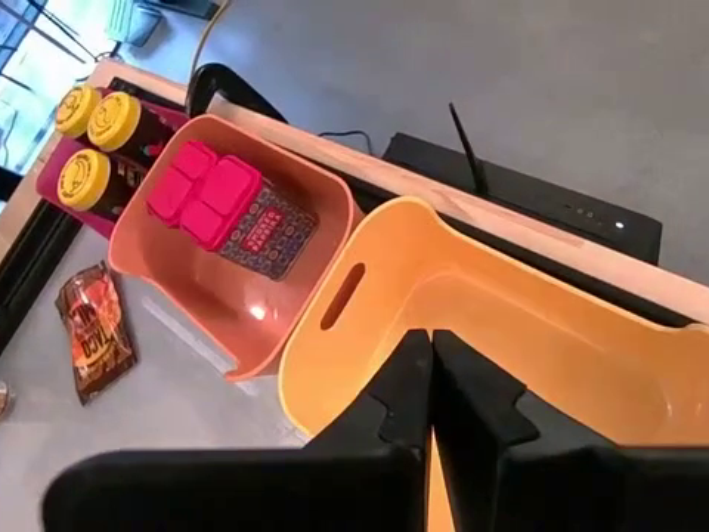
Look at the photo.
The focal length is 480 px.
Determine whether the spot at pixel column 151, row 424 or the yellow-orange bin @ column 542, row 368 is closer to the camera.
I'd say the yellow-orange bin @ column 542, row 368.
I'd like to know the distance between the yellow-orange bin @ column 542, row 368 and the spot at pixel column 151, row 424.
33.3 centimetres
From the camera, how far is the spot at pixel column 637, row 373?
The depth is 25.6 centimetres.
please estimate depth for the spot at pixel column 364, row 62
It's 169.8 centimetres away.
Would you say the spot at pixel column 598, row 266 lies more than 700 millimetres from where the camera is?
No
